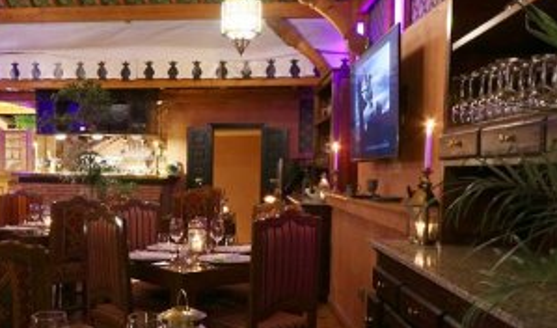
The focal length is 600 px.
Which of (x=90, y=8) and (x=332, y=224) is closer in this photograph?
(x=332, y=224)

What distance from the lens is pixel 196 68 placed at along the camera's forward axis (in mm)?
9383

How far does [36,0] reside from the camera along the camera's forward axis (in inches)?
362

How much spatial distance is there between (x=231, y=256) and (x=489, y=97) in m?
1.59

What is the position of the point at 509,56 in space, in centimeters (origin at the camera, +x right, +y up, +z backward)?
(98, 46, -278)

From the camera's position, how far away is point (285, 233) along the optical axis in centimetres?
288

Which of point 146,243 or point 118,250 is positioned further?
point 146,243

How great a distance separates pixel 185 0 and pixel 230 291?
6.69 m

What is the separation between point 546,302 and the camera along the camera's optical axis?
1584 mm

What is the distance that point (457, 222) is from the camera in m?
2.69

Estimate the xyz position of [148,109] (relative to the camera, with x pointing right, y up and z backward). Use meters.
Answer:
(-2.22, 0.92, -9.97)

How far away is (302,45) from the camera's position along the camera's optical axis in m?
8.78

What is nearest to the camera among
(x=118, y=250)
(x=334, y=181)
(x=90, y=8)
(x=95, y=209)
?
(x=118, y=250)

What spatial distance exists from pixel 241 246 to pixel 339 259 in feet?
5.49

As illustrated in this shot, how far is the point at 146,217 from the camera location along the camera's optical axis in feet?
13.2

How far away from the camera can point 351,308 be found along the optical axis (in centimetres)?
468

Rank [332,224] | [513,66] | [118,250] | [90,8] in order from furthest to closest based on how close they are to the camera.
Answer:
[90,8], [332,224], [118,250], [513,66]

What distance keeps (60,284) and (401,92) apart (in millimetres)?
2948

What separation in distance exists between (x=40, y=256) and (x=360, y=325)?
3.02 m

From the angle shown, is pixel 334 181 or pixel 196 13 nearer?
pixel 334 181

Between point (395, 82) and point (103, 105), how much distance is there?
6.28 metres

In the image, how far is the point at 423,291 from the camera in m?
2.13

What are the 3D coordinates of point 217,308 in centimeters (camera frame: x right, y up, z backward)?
(-33, -77, -312)
